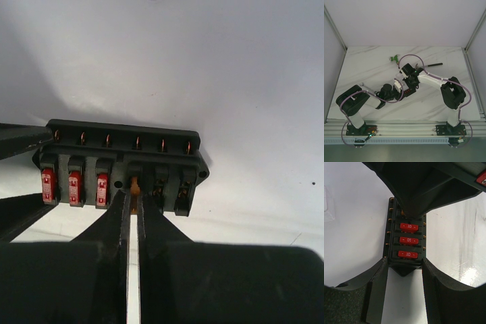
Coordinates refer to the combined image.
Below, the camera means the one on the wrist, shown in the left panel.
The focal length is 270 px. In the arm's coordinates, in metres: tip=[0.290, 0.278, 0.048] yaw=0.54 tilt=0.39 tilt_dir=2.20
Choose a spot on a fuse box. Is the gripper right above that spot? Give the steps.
Fuse box: pixel (123, 169)
Where the gripper would land: (132, 166)
Offset right in the image ~ -0.003 m
Offset up in the image ~ 0.012 m
Image right, in the arm's axes = (cos(yaw), sin(yaw)) = (cos(0.54), sin(0.54)) = (0.858, 0.514)
Image up, in the arm's axes = (-sin(yaw), cos(yaw)) = (-0.514, 0.858)
Move = offset right * image right + offset up * image up = -0.003 * (0.858, 0.514) + 0.012 * (-0.514, 0.858) = (-0.009, 0.009) m
New position = tip + move = (0.290, 0.278) + (-0.009, 0.009) = (0.281, 0.287) m
Distance to move = sqrt((-0.009)**2 + 0.009**2) = 0.013 m
Lined up (within 0.02 m)? 0.013 < 0.02, so yes
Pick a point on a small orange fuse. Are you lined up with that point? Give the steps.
Small orange fuse: pixel (134, 184)
Where the gripper would land: (132, 166)
Offset right in the image ~ 0.003 m
Offset up in the image ~ 0.007 m (as if seen from straight overhead; perspective puts the point's pixel below the landing spot)
Image right, in the arm's axes = (cos(yaw), sin(yaw)) = (cos(0.54), sin(0.54)) = (0.858, 0.514)
Image up, in the arm's axes = (-sin(yaw), cos(yaw)) = (-0.514, 0.858)
Move = offset right * image right + offset up * image up = 0.003 * (0.858, 0.514) + 0.007 * (-0.514, 0.858) = (-0.001, 0.008) m
New position = tip + move = (0.290, 0.278) + (-0.001, 0.008) = (0.289, 0.286) m
Distance to move = sqrt((-0.001)**2 + 0.008**2) = 0.008 m
Lined up (within 0.02 m)? 0.008 < 0.02, so yes
